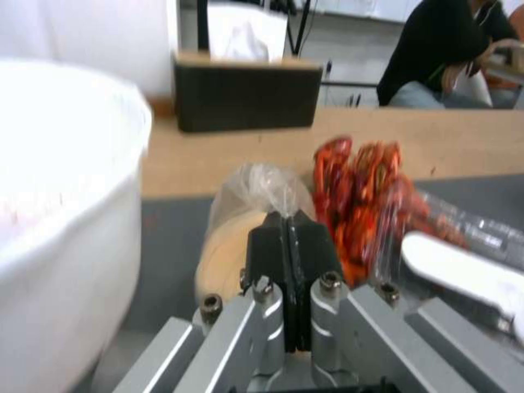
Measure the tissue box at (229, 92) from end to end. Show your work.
Actual size ≈ 21.9 cm
Endpoints: (174, 92), (318, 92)
Size in pixels = 318 − 174 = 144 px
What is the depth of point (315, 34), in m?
2.46
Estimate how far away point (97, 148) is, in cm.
20.0
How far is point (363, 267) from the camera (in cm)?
20.7
